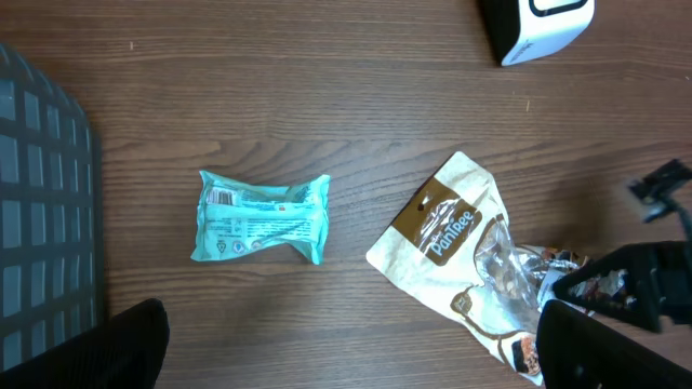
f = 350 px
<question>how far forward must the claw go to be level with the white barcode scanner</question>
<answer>0.316 m</answer>
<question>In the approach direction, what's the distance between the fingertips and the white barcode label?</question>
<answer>0.218 m</answer>
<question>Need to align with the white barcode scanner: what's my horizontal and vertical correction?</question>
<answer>right: 0.186 m / up: 0.071 m</answer>
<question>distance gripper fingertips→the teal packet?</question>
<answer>0.240 m</answer>
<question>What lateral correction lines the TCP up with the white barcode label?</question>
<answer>left: 0.117 m</answer>
